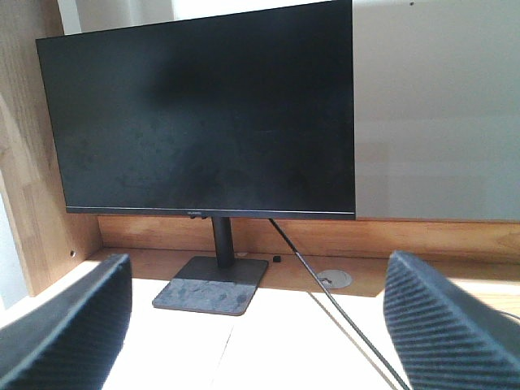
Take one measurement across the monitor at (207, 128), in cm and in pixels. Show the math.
Physical size ≈ 47.3 cm
Edge pixels: (193, 19), (232, 310)
Size in pixels = √((232 − 193)² + (310 − 19)²) = 294 px
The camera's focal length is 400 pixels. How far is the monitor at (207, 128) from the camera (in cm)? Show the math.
Distance from the camera = focal length × physical size / size in pixels = 400 × 47.3 / 294 = 64.4 cm
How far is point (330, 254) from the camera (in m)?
0.844
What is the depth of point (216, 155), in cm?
65.8
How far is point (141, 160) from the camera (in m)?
0.698
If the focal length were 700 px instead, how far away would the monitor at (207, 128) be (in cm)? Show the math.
Distance from the camera = focal length × physical size / size in pixels = 700 × 47.3 / 294 = 112.6 cm
